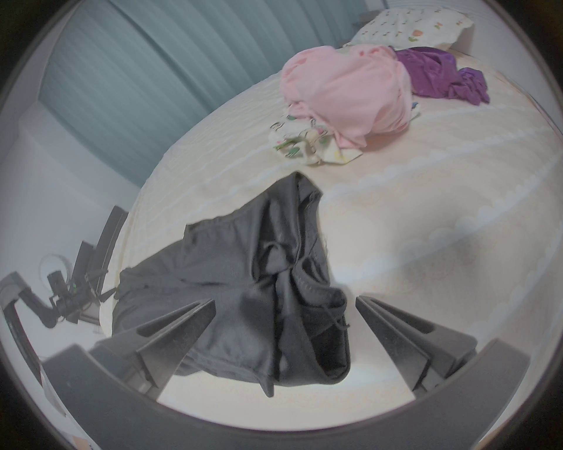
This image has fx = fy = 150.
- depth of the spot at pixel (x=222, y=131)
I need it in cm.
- 43.5 centimetres
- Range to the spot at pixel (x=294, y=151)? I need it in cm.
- 18.1 centimetres
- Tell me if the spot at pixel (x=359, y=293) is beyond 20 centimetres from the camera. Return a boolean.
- false
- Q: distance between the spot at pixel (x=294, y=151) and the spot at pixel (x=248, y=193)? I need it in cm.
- 8.4 centimetres
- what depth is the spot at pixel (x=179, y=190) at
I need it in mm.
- 363 millimetres
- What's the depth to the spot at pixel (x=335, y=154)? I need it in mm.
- 152 millimetres
